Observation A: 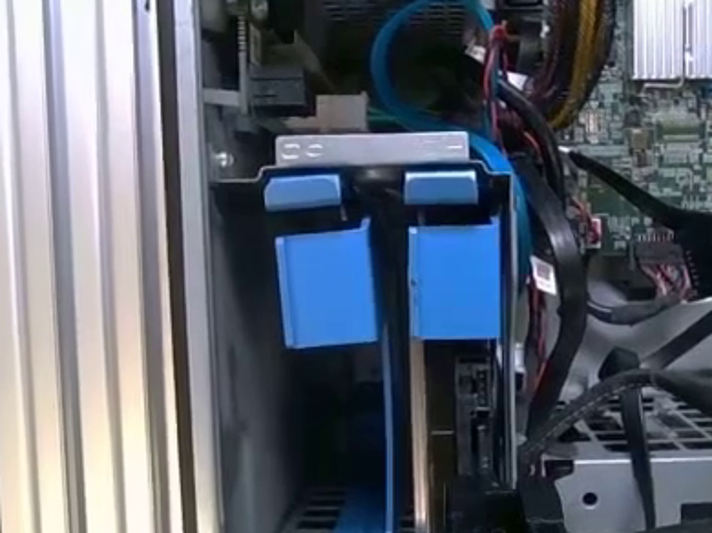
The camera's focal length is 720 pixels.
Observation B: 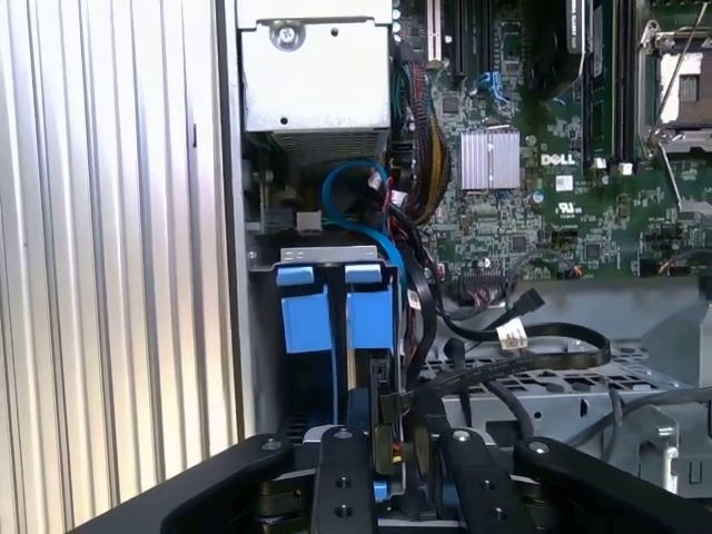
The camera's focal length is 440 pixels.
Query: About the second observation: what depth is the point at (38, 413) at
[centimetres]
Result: 36.1 centimeters
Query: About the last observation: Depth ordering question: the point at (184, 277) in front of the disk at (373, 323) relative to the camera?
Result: no
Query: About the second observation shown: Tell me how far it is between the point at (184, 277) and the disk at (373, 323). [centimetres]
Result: 21.2 centimeters
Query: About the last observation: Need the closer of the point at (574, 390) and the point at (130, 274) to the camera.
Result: the point at (574, 390)
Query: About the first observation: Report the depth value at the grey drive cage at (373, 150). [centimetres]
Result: 16.5 centimeters
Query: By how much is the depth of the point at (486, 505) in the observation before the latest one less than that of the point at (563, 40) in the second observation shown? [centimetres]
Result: 11.1 centimeters
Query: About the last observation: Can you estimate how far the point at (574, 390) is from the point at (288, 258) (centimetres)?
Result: 19.8 centimeters
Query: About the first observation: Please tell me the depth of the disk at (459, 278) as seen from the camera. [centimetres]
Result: 16.4 centimeters
